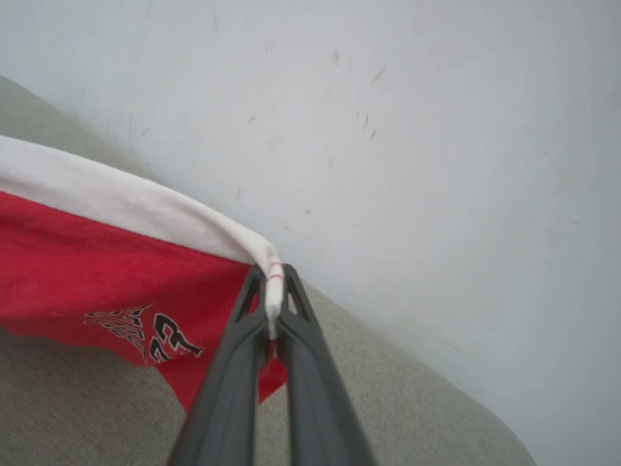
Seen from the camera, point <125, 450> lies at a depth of 18.6 cm.
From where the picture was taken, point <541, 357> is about 50.1 cm away.
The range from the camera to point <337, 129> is 46.9 cm.
